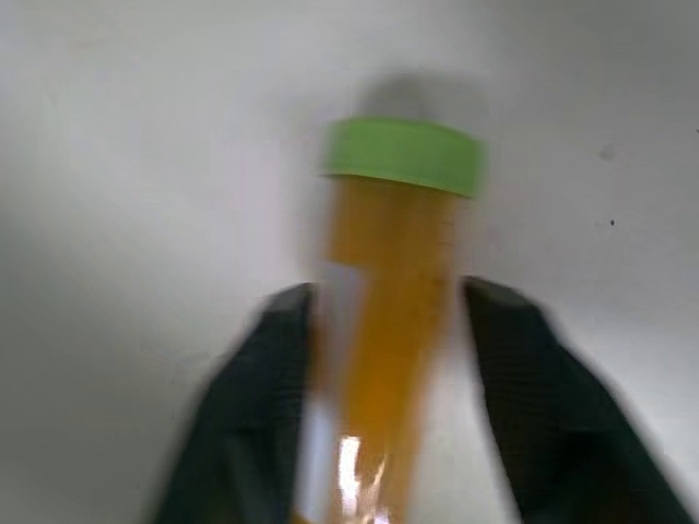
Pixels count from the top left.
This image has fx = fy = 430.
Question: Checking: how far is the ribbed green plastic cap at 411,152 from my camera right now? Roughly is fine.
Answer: 0.08 metres

